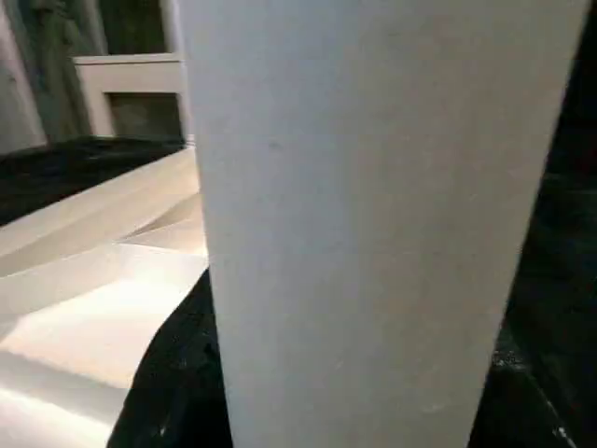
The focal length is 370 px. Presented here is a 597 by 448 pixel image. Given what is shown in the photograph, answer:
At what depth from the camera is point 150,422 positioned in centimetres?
5.8

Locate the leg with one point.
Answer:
(374,187)

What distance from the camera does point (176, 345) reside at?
68 millimetres

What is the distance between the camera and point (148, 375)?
2.50 inches

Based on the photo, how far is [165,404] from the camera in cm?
6.0
